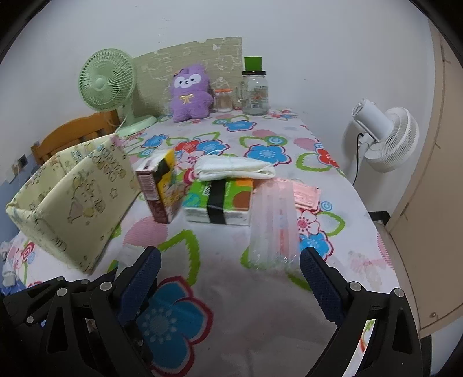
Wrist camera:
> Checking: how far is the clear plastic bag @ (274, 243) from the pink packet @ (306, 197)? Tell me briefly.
84 millimeters or so.
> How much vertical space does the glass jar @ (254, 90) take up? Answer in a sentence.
It's 126 millimeters tall.
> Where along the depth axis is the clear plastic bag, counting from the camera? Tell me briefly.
148 millimeters or so.
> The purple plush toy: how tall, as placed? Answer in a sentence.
Its top is 159 millimeters up.
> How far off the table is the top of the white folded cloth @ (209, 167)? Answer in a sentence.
It reaches 49 millimeters.
